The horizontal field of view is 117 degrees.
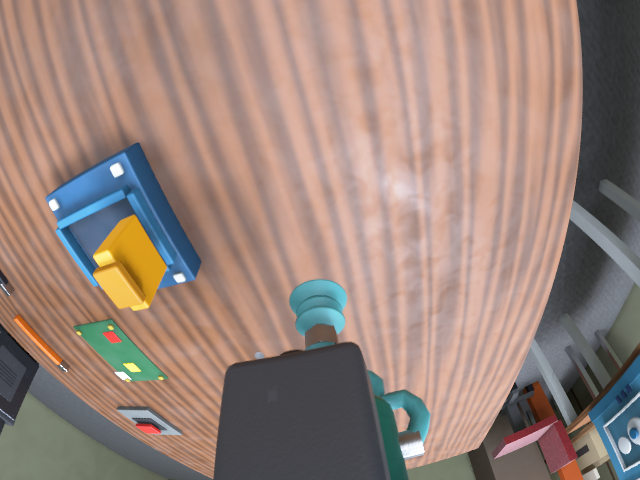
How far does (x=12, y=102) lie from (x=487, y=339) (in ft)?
2.159

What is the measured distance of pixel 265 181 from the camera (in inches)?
9.88

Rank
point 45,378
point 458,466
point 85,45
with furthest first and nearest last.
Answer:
point 458,466, point 45,378, point 85,45

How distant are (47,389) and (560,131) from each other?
3.821m

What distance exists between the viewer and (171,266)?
9.84 inches

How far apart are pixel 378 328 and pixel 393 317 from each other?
0.024 metres

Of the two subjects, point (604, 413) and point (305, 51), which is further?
point (604, 413)

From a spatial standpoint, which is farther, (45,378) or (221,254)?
(45,378)

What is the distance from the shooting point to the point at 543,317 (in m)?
1.749

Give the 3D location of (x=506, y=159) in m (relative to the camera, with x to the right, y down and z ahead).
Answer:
(0.175, -0.075, 0.251)

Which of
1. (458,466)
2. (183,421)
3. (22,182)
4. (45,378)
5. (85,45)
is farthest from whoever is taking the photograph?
(458,466)

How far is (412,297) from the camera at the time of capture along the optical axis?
0.340 metres

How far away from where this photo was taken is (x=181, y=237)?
26.1 centimetres

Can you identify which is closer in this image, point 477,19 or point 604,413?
point 477,19

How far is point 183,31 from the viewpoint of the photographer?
0.177m

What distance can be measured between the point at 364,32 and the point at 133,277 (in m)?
0.230

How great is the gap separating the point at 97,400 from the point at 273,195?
596 millimetres

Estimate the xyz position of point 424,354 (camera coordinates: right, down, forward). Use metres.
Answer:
(0.149, 0.163, 0.409)

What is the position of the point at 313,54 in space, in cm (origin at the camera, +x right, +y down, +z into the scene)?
(-0.5, -13.3, 19.7)

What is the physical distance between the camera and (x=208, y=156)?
23.4 cm

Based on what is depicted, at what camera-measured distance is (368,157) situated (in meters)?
0.245

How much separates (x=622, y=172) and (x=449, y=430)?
1.698 metres

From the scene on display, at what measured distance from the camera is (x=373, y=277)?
1.042 feet
